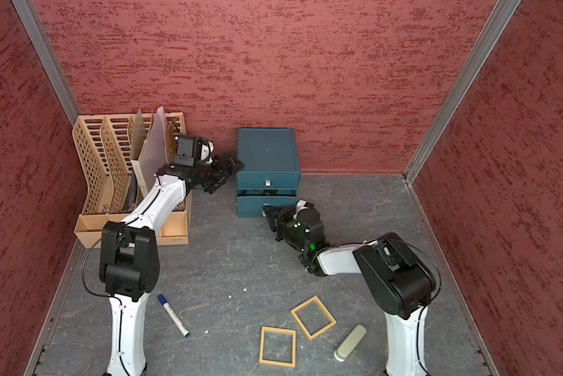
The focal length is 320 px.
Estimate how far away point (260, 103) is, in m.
1.03
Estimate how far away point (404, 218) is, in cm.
111.7
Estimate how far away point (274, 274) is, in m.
0.98
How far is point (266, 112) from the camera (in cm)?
106.2
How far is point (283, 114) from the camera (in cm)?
106.5
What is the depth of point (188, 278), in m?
0.96
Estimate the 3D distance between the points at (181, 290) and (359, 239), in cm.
58.9
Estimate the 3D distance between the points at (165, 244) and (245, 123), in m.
0.48
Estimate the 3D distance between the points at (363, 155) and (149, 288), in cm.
93.7
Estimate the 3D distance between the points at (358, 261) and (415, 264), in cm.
9.6
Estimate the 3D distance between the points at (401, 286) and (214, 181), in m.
0.52
